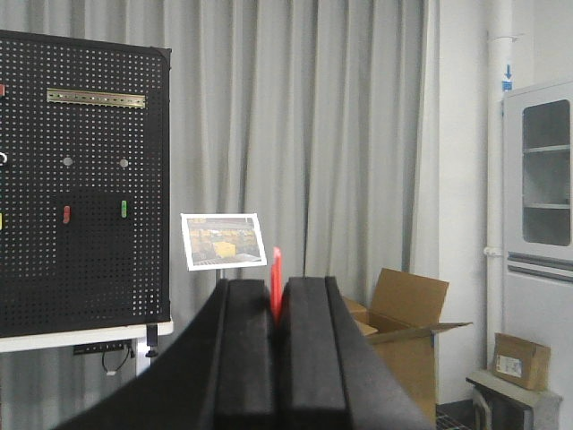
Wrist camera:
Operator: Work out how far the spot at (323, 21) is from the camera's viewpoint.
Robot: 88.7 inches
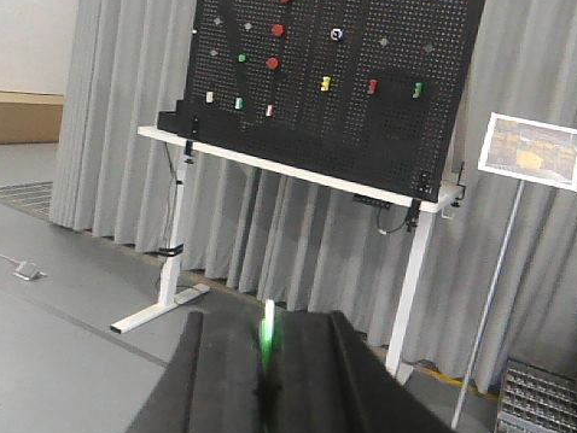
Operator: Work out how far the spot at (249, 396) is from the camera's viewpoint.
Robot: 3.9 inches
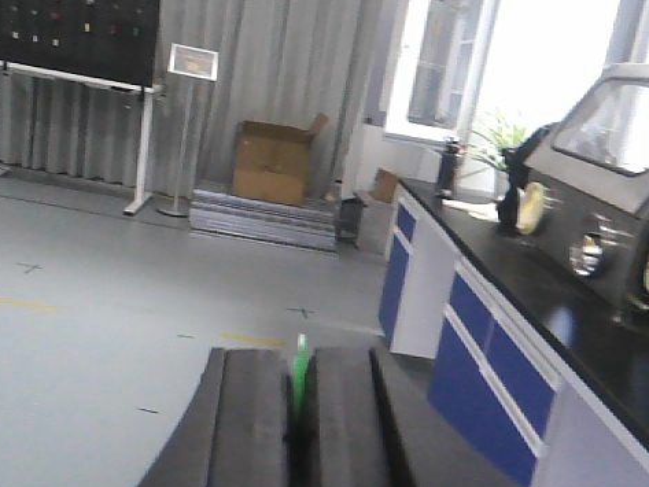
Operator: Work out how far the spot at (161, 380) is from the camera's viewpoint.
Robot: 90.2 inches
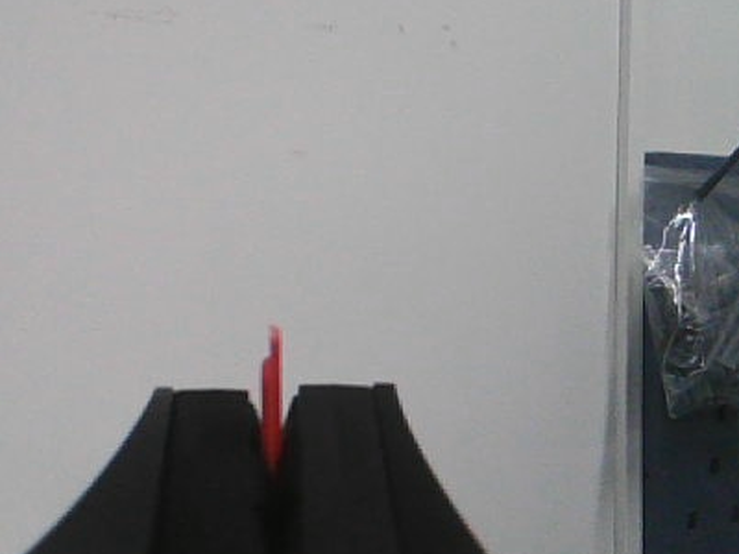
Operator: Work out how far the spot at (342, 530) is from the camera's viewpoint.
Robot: 3.4 inches
